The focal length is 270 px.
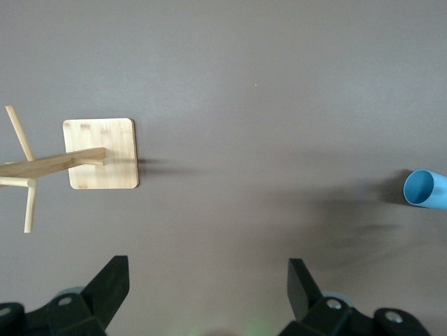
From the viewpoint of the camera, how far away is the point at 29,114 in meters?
0.611

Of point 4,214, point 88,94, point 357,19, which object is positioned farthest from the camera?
point 4,214

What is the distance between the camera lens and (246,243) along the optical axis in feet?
2.122

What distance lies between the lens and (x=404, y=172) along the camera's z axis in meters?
0.606

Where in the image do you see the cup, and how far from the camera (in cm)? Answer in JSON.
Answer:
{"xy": [426, 190], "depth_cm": 58.2}

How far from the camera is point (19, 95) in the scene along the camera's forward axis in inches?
23.79

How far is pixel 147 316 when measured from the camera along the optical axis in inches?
27.30

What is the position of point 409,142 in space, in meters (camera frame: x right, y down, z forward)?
(0.407, -0.063, 0.594)

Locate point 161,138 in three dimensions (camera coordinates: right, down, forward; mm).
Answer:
(-144, -74, 610)

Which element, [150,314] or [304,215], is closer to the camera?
[304,215]

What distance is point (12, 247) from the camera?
26.46 inches

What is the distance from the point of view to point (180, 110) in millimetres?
598

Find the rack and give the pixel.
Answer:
(98, 154)

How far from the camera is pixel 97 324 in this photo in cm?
8.9

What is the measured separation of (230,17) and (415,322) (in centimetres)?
59.9

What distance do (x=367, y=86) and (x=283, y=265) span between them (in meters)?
0.447

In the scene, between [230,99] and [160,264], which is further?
[160,264]

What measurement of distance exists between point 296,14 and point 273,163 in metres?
0.312

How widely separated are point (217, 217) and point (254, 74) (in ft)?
1.090
